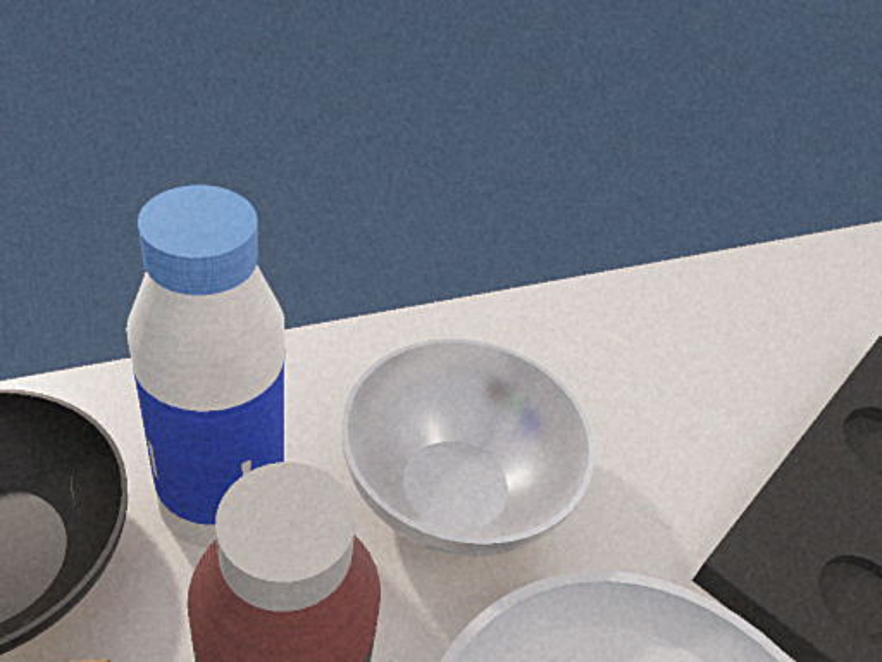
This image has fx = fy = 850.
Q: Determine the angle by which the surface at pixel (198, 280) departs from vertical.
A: 0 deg.
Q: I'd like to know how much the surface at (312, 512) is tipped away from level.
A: 0 deg.
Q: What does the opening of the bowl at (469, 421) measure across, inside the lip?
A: 3.4 inches.
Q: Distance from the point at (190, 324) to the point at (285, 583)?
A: 3.2 inches.
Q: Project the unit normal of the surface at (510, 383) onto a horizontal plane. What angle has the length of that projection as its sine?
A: 65 deg.
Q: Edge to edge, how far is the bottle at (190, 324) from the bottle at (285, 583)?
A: 1.4 inches.
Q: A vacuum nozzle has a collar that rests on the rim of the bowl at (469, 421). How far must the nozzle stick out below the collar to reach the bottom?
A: 1.3 inches.
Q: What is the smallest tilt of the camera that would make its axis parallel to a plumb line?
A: 45 deg.
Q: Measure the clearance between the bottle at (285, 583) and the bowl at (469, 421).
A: 1.3 inches.
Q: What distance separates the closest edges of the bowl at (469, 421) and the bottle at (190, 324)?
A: 0.8 inches.
